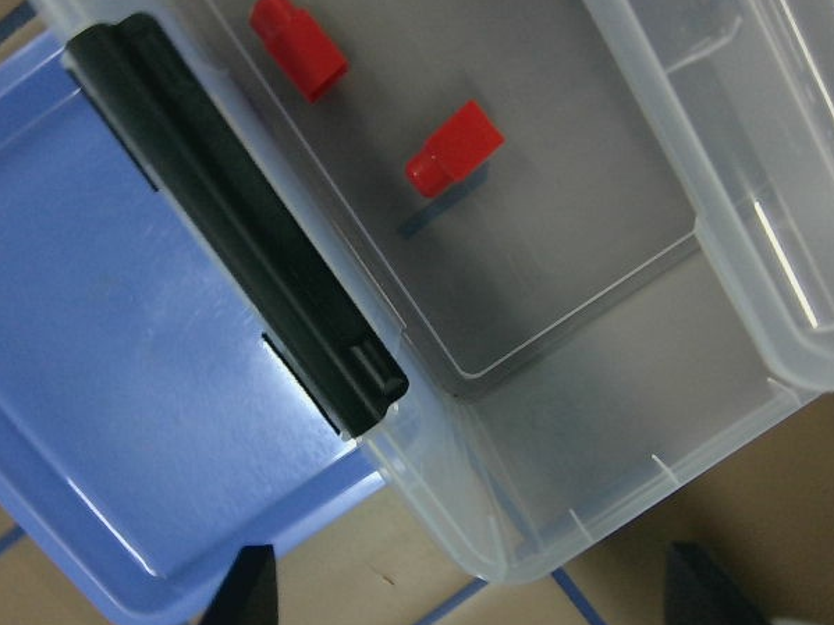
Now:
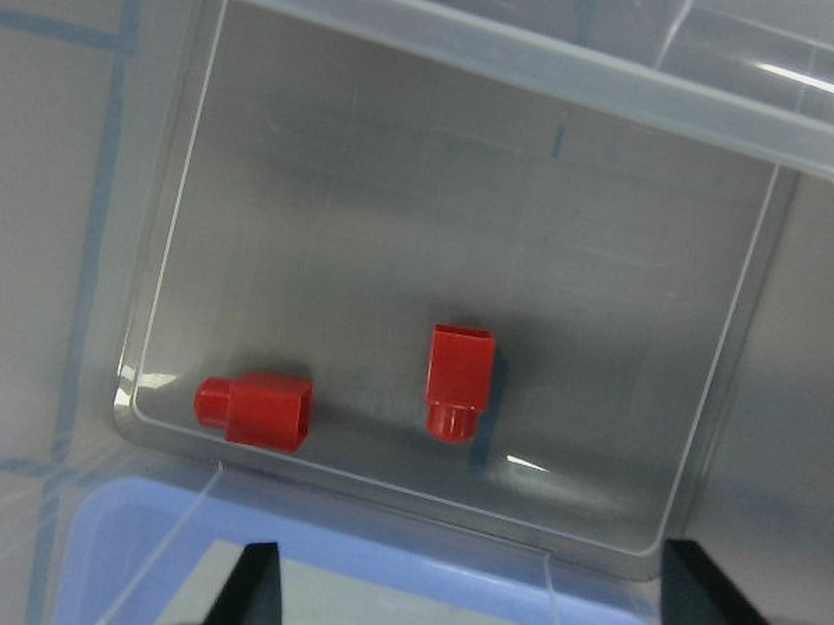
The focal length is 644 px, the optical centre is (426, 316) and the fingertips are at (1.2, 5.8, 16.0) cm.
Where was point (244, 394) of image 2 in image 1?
[300, 28]
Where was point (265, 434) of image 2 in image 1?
[297, 65]
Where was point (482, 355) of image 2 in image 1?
[488, 143]
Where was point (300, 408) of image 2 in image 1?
[331, 73]
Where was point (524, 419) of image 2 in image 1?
[465, 223]
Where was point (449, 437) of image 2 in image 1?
[417, 182]
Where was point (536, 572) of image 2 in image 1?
[390, 334]
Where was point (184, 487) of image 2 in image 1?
[199, 55]
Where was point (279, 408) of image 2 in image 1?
[321, 56]
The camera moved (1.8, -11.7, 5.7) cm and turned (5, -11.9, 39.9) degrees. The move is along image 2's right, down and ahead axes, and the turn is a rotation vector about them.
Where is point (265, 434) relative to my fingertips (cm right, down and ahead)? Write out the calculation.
Same point in image 1: (297, 65)
Lens distortion: small
With the camera's turn undone = (297, 65) rotated by (-5, 11.9, -39.9) degrees = (320, 220)
Disparity in y = 220 − 434 = -214 px
Pixels from centre = 220 − 316 = -96 px
Depth = (focal length × move down − pixels from centre × move ahead) ÷ disparity = (644 × (-11.7) − (-96) × 5.7) ÷ (-214) = (-7534.8 − (-547.2)) ÷ (-214) = -6987.6 ÷ (-214) = 32.7 cm
Right of the camera = (x − centre x) × depth ÷ focal length = (265 − 426) × 32.7 ÷ 644 = -8.2 cm
Down from the camera = (y − centre y) × depth ÷ focal length = (434 − 316) × 32.7 ÷ 644 = 6.0 cm
From the fingertips = (right, down, depth) − fingertips = (-8.2, 6.0, 32.7) − (1.2, 5.8, 16.0) = (-9.4, 0.2, 16.7) cm
Between the fingers? no
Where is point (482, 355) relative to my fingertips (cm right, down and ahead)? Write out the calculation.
Same point in image 1: (488, 143)
Lens distortion: small
With the camera's turn undone = (488, 143) rotated by (-5, 11.9, -39.9) degrees = (505, 151)
Disparity in y = 151 − 355 = -204 px
Pixels from centre = 151 − 316 = -165 px
Depth = (focal length × move down − pixels from centre × move ahead) ÷ disparity = (644 × (-11.7) − (-165) × 5.7) ÷ (-204) = (-7534.8 − (-940.5)) ÷ (-204) = -6594.3 ÷ (-204) = 32.3 cm
Right of the camera = (x − centre x) × depth ÷ focal length = (482 − 426) × 32.3 ÷ 644 = 2.8 cm
Down from the camera = (y − centre y) × depth ÷ focal length = (355 − 316) × 32.3 ÷ 644 = 2.0 cm
From the fingertips = (right, down, depth) − fingertips = (2.8, 2.0, 32.3) − (1.2, 5.8, 16.0) = (1.6, -3.8, 16.3) cm
Between the fingers? no
